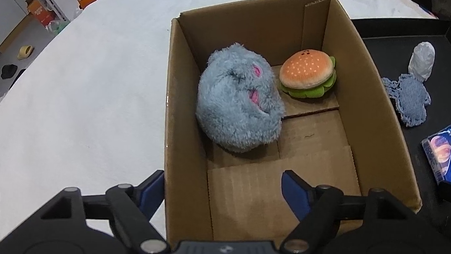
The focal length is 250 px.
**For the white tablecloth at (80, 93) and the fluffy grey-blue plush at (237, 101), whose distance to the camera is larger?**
That would be the white tablecloth.

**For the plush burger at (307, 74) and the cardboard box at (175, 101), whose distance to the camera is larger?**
That would be the plush burger.

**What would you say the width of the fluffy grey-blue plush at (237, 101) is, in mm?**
Maybe 73mm.

